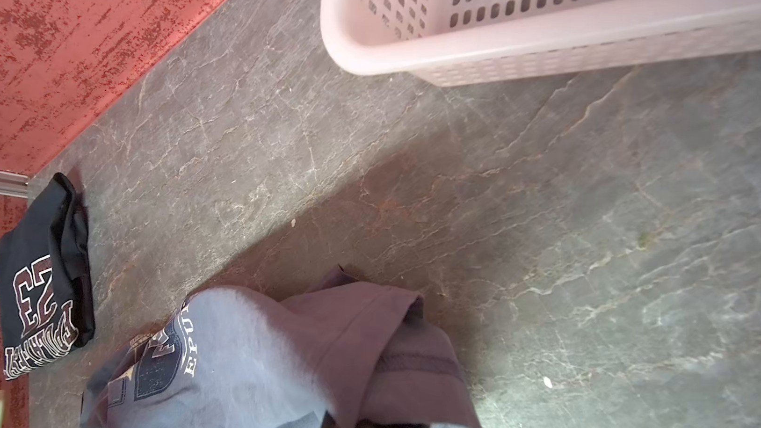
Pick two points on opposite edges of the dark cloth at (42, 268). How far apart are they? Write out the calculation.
True span ≈ 26.1 cm
Opposite edges: (37, 196), (49, 361)
Span in pixels = sqrt((49 - 37)^2 + (361 - 196)^2) = 165 px
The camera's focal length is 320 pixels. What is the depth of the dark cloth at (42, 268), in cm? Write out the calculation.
Distance from the camera = focal length * true span / span in pixels = 320 * 26.1 / 165 = 50.6 cm
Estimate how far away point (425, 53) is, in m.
0.146
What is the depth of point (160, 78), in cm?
44.3
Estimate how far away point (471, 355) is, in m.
0.224
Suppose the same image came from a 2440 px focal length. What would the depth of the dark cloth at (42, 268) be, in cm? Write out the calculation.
Distance from the camera = focal length * true span / span in pixels = 2440 * 26.1 / 165 = 386.0 cm
